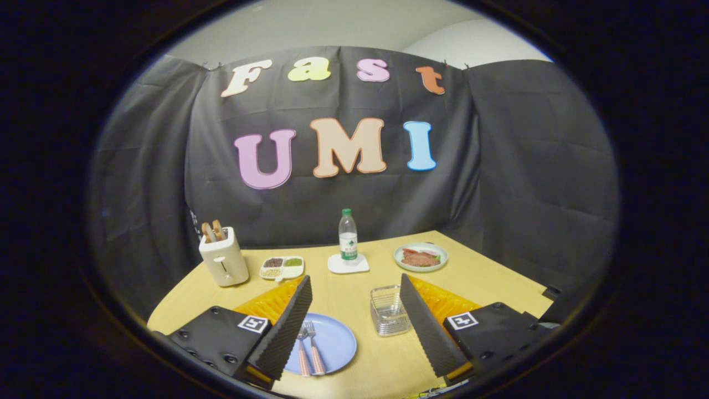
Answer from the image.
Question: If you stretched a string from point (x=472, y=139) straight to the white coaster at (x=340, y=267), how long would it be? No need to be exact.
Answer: Roughly 40 inches in a straight line.

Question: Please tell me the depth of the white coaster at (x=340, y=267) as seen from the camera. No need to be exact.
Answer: It's roughly 23 inches from the lens.

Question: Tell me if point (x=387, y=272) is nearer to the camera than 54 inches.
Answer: Yes

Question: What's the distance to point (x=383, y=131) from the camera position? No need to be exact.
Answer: 31 inches.

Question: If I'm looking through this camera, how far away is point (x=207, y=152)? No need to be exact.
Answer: I'd say 25 inches.

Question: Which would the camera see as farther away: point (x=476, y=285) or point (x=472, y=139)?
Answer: Point (x=472, y=139) is farther.

